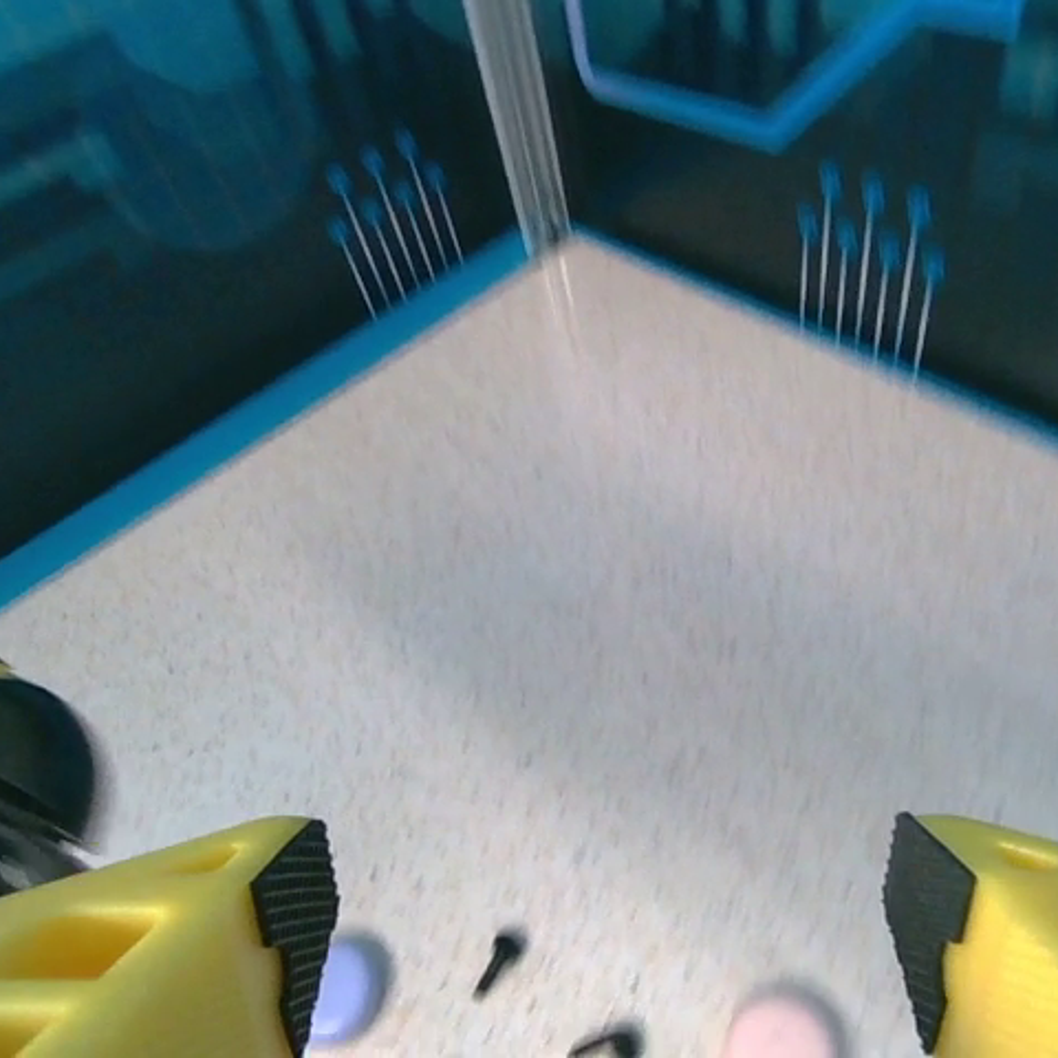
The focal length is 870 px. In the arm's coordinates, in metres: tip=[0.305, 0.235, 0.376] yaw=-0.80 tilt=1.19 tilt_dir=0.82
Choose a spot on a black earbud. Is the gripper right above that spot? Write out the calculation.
Black earbud: at (499, 959)
Spot straight below the gripper: below the image
Gap right in the image ≈ -0.104 m
Gap up in the image ≈ 0.094 m
Image right, in the arm's axes = (cos(yaw), sin(yaw)) = (cos(-0.80), sin(-0.80)) = (0.697, -0.717)
Image up, in the arm's axes = (-sin(yaw), cos(yaw)) = (0.717, 0.697)
Move = gap right × image right + gap up × image up = -0.104 × (0.697, -0.717) + 0.094 × (0.717, 0.697) = (-0.005, 0.140) m
Goal = tip + move = (0.305, 0.235) + (-0.005, 0.140) = (0.300, 0.375) m
Distance to move = √((-0.005)² + 0.140²) = 0.140 m
Lined up (within 0.02 m)? 0.140 ≥ 0.02, so no
